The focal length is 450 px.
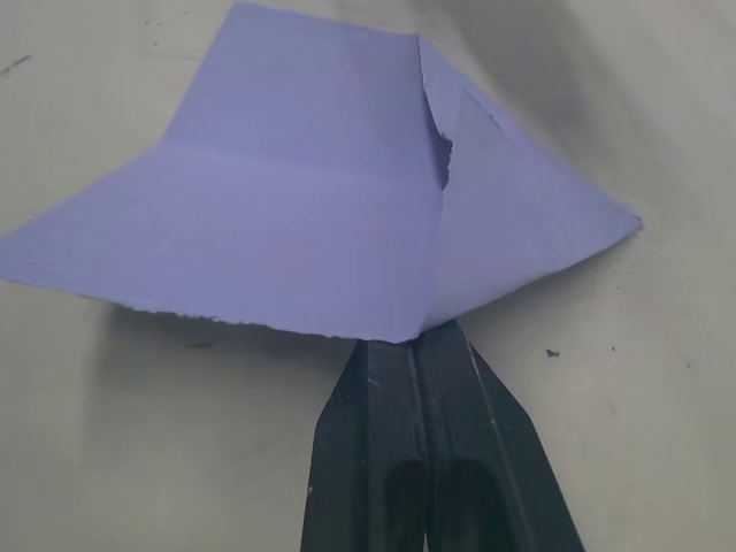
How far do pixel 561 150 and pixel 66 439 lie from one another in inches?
6.09

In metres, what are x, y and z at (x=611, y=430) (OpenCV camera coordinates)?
(0.056, 0.036, 0.102)

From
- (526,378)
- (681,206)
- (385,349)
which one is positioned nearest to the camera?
(385,349)

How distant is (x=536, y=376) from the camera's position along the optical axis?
10.3 centimetres

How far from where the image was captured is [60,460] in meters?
0.088

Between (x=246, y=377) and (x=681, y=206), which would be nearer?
(x=246, y=377)

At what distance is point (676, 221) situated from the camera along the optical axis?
5.38 inches

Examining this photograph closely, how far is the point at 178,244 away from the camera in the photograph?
0.307 ft

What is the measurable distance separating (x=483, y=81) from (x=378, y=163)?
66 mm

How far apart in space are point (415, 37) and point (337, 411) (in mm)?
145

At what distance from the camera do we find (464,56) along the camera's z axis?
0.165 meters

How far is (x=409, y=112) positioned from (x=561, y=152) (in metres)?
0.052

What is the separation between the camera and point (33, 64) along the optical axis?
0.139 m

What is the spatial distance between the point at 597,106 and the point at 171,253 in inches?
5.98

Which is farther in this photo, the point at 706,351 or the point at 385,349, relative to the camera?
the point at 706,351

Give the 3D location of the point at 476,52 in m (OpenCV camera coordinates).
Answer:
(0.041, -0.082, 0.168)

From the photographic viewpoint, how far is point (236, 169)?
117mm

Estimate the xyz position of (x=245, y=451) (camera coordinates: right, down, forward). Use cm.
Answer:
(-2.5, 3.6, 9.0)

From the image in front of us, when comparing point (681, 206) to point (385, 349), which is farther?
point (681, 206)

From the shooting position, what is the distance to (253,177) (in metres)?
0.115

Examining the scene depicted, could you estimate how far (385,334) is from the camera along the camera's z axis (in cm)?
7.9

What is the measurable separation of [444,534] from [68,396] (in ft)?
0.266

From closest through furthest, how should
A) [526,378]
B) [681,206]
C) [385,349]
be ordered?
[385,349] < [526,378] < [681,206]
